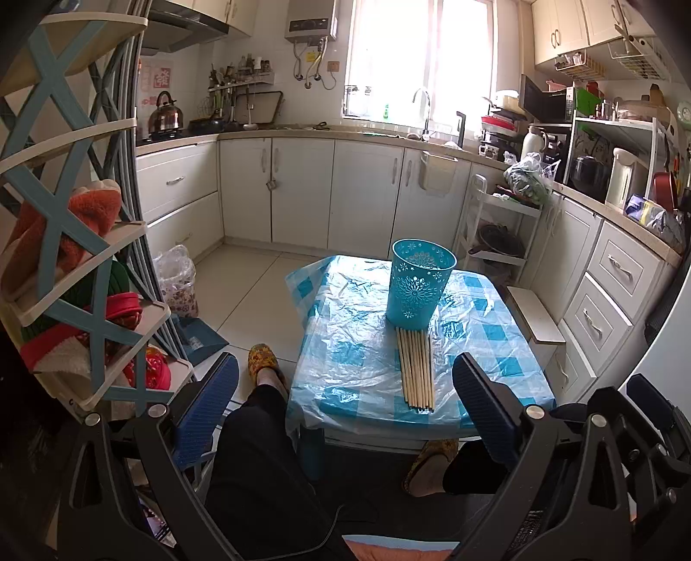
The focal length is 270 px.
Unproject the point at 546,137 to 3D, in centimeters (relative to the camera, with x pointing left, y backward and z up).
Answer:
(-111.3, -97.9, 78.5)

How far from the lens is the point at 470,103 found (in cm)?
146.3

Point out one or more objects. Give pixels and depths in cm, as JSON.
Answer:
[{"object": "teal cut-out holder", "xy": [421, 287], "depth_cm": 46.9}, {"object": "tabletop", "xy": [359, 345], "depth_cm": 48.7}]

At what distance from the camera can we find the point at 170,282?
2.958ft

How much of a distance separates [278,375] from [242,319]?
1.343ft

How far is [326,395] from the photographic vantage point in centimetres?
37.3

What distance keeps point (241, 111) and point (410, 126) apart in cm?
124.5

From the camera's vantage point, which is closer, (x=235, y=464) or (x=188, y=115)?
(x=235, y=464)

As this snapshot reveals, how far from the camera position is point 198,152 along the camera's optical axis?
1.209m

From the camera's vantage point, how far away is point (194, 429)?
0.227 feet

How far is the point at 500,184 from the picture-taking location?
3.722 feet

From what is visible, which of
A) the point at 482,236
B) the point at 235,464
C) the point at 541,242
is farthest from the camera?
the point at 482,236

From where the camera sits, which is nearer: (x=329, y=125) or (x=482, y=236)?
(x=482, y=236)

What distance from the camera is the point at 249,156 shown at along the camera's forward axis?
1.379 m

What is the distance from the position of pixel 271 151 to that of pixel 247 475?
1499 millimetres

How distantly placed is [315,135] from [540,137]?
127.4 cm

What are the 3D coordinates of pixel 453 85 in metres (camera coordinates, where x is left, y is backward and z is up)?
(-0.799, -1.425, 1.420)

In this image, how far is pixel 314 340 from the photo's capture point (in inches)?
18.97
